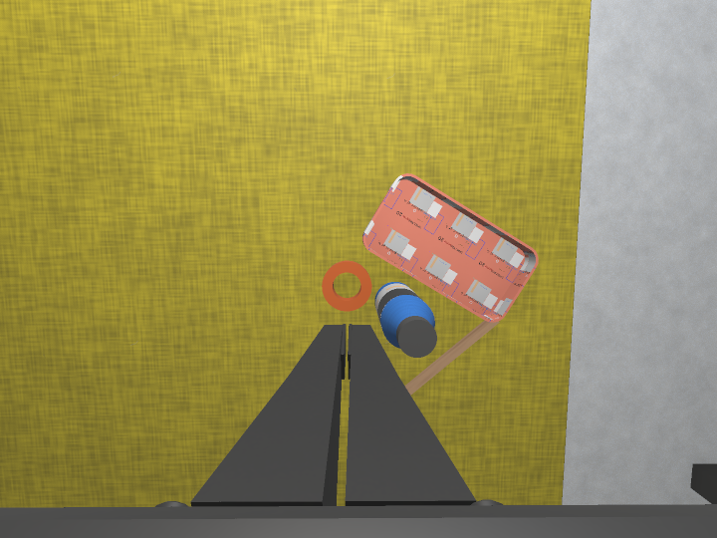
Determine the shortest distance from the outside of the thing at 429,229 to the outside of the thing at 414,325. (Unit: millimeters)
~12 millimeters.
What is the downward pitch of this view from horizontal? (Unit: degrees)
~84 degrees.
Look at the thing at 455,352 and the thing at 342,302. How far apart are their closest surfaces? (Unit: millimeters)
~111 millimeters.
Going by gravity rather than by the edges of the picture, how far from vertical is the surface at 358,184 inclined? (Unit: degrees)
~90 degrees.
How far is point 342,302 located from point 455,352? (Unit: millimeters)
~148 millimeters.
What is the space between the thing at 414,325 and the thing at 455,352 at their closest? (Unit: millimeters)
~63 millimeters.
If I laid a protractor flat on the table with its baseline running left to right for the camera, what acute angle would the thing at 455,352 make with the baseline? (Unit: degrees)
~41 degrees.
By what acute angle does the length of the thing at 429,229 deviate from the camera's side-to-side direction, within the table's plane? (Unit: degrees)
~31 degrees.
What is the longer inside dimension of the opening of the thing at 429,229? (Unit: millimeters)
~176 millimeters.
